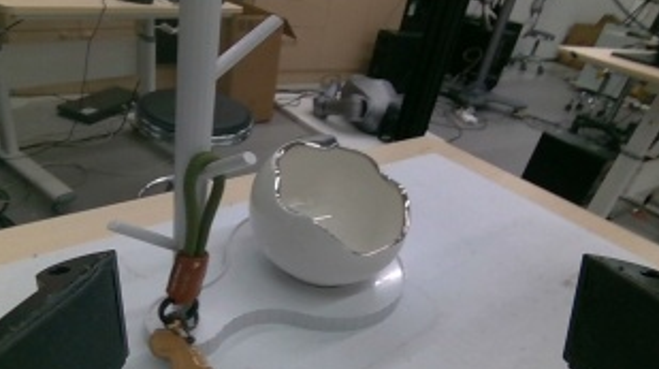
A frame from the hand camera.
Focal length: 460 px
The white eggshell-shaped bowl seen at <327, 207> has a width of 135 mm.
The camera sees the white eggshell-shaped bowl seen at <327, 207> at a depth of 428 mm.
